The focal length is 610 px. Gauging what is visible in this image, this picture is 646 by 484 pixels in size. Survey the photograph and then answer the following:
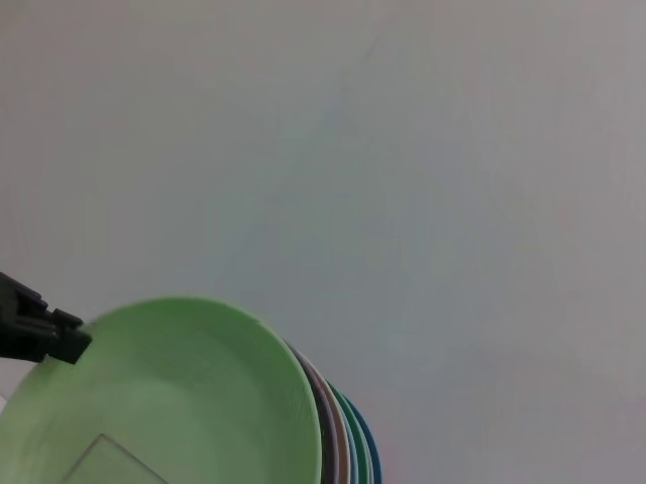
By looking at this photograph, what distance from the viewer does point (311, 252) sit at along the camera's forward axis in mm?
661

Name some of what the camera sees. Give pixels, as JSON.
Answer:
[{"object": "plate", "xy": [173, 404]}]

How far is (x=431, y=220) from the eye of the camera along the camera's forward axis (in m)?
0.64

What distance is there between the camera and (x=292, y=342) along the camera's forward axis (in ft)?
2.08

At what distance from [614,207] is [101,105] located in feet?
1.98

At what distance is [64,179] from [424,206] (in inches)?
17.05

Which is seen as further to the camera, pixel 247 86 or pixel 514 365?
pixel 247 86

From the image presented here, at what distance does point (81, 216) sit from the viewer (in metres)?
0.72

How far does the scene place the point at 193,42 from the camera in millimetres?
770

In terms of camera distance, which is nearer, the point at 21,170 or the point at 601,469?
the point at 601,469

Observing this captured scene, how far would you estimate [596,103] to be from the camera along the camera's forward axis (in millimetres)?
641

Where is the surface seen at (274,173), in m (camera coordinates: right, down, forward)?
(-0.064, -0.080, 0.699)

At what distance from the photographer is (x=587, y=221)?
1.993 ft

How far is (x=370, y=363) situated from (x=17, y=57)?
2.033ft

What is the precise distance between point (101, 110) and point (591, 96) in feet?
1.87

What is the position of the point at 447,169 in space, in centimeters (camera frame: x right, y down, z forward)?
(12.6, -7.9, 65.6)

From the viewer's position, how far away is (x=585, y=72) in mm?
654
